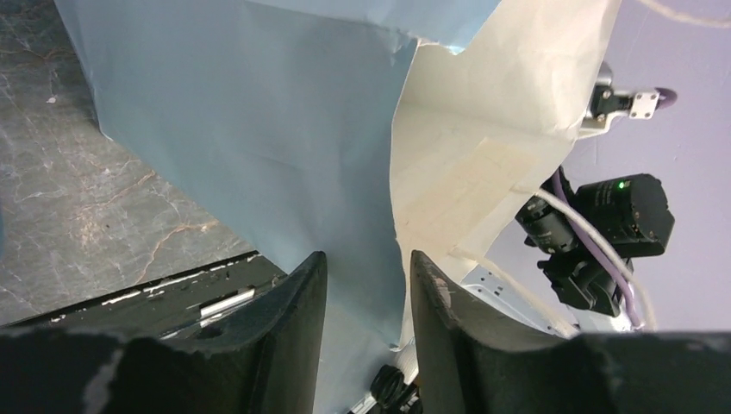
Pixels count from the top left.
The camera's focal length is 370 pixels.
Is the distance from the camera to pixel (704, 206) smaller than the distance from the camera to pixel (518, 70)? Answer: no
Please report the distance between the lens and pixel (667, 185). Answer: around 666 millimeters
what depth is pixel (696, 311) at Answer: around 677 millimeters
